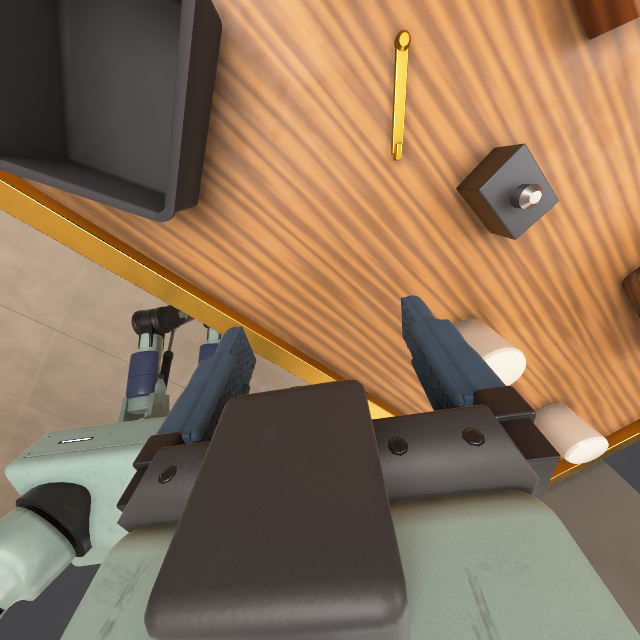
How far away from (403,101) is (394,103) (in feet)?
0.033

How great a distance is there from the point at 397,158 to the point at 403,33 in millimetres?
106

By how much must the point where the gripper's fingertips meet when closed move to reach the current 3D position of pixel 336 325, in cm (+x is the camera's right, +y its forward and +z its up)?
(2.5, 26.8, -0.2)

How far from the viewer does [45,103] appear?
0.243m

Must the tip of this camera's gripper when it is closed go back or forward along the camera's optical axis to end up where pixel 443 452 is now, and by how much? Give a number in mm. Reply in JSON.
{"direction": "back", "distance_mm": 99}

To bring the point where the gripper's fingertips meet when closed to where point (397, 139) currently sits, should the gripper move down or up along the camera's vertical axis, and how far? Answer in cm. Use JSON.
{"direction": "up", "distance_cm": 21.9}

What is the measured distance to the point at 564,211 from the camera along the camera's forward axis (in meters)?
0.364

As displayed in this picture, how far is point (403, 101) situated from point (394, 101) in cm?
1.0

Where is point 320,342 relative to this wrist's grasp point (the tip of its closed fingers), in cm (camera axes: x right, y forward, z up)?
(-0.1, 28.2, -3.2)

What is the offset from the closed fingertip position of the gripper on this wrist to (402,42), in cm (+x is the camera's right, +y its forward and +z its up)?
(8.1, 10.1, 28.7)

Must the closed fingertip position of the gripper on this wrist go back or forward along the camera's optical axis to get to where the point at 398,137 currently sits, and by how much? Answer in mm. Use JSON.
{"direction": "forward", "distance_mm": 142}

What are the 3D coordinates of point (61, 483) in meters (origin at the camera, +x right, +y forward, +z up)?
(-0.463, 0.458, -0.293)

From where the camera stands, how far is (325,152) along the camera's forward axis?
1.004 feet

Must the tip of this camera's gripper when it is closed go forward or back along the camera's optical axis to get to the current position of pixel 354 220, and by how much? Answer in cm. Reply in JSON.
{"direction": "forward", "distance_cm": 18.9}

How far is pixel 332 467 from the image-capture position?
0.039 m

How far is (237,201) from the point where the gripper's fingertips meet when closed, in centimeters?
25.2

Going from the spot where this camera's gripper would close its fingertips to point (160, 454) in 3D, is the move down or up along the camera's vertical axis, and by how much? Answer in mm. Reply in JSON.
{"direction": "down", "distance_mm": 32}

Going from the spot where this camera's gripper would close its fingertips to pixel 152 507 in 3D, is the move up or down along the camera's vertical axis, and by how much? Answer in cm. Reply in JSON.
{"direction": "down", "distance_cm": 3.8}

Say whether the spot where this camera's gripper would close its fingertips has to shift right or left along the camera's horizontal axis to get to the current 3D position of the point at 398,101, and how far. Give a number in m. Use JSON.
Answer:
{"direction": "right", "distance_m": 0.085}

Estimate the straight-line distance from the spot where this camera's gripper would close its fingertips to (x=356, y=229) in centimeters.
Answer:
24.0
